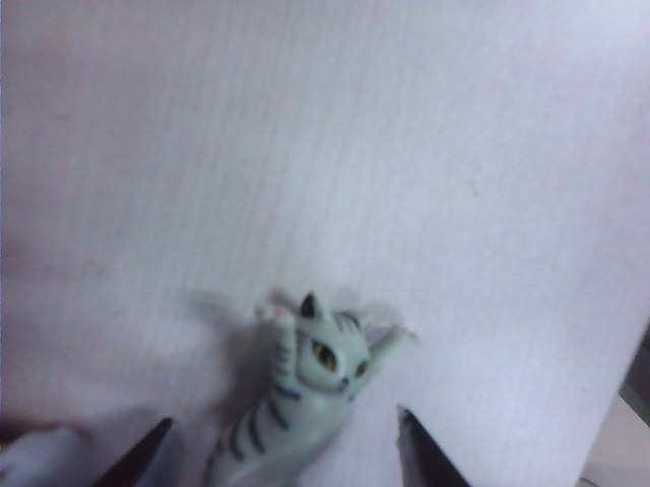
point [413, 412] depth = 0.12 meters
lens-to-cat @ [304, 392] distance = 0.10 meters
